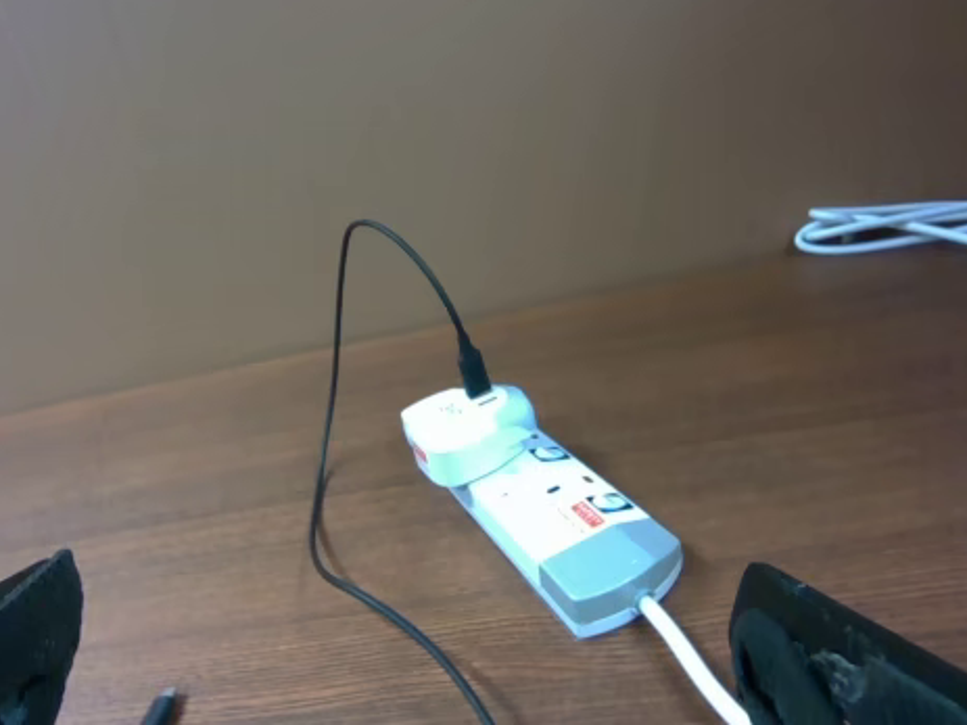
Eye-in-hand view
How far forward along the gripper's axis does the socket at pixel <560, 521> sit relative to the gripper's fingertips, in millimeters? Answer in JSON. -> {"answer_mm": 196}
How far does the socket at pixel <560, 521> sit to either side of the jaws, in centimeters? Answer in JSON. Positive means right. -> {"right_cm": 7.4}
